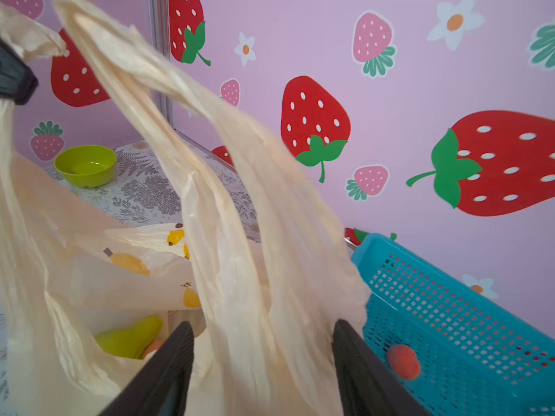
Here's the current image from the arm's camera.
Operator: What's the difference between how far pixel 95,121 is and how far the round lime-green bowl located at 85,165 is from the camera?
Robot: Something like 7.9 cm.
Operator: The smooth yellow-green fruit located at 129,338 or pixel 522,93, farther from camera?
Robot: Pixel 522,93 is farther.
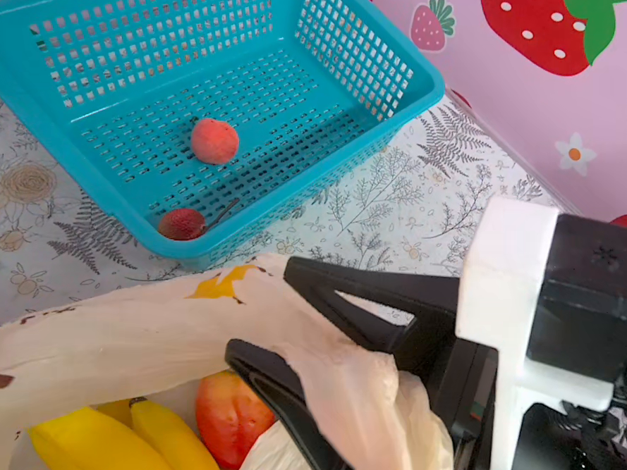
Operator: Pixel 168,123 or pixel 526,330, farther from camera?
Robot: Pixel 168,123 is farther.
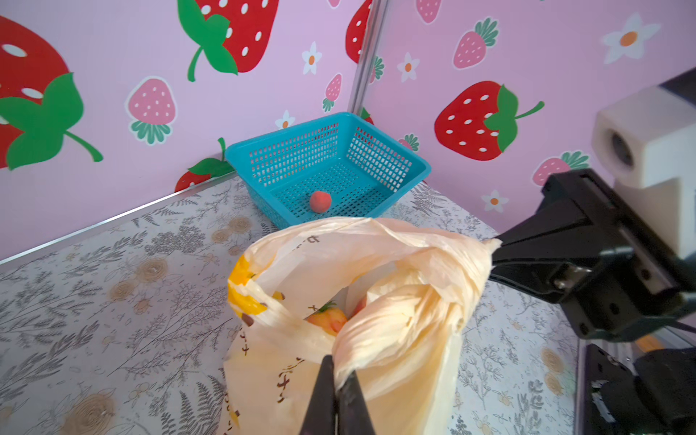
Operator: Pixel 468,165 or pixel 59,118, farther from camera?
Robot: Pixel 468,165 is farther.
